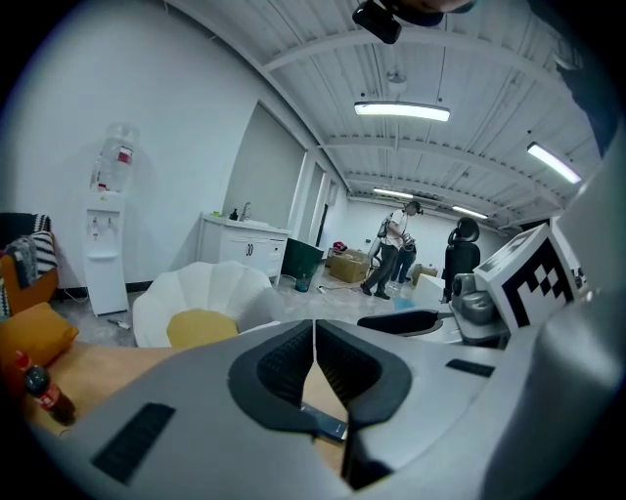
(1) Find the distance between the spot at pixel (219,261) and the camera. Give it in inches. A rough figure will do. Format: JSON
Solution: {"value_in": 46}
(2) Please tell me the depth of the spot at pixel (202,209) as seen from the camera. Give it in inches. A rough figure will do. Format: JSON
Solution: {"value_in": 51}
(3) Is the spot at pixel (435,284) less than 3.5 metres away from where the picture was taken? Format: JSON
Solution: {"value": true}
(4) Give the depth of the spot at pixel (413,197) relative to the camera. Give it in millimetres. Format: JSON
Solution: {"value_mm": 3718}
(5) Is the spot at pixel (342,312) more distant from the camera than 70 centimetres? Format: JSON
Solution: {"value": true}
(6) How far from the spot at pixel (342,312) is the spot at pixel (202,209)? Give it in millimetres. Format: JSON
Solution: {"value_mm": 1918}
